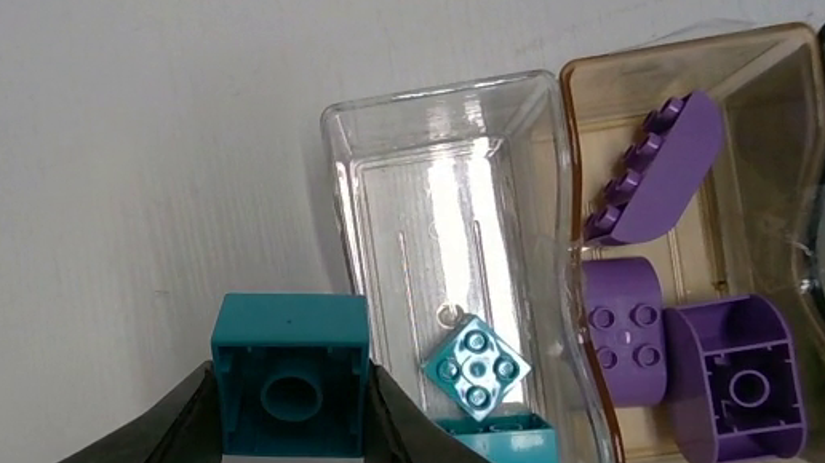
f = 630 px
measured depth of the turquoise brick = 132mm
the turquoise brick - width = 31mm
